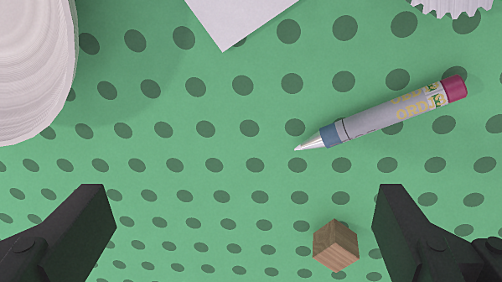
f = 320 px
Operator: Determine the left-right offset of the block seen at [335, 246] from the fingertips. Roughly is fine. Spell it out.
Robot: right five centimetres
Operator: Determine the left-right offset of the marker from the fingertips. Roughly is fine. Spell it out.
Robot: right seven centimetres
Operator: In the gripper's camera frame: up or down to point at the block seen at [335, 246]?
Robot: down
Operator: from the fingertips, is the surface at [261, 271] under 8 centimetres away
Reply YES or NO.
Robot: NO
